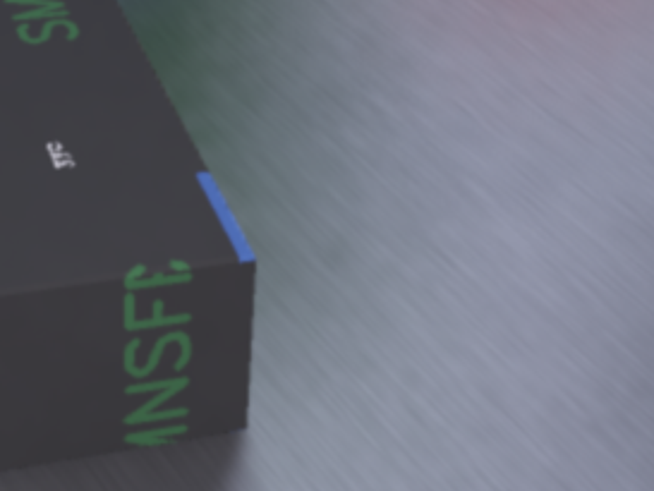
(1) I want to know how far the box at 32,154 is from the spot at 80,386. (Unit: cm) Roughly is fine. Write numbers in words.
Solution: Four centimetres
(2) Is the spot at 125,85 farther from the camera than the spot at 13,271, or is it the other way around?
Solution: The spot at 125,85
(3) what is distance of the box at 32,154 to the camera
(Unit: cm) Roughly is fine. Write numbers in words.
Solution: Thirty-five centimetres
(4) Estimate the distance from the camera to the spot at 27,453. (Unit: cm) Roughly is fine. Write numbers in words.
Solution: Thirty-four centimetres
(5) how far is it the spot at 27,453 to the spot at 485,432
(Unit: cm) Roughly is fine. Write numbers in words.
Solution: Eight centimetres
(6) I'd like the distance from the camera to the spot at 85,322. (Unit: cm) Roughly is fine. Write numbers in words.
Solution: Thirty-two centimetres
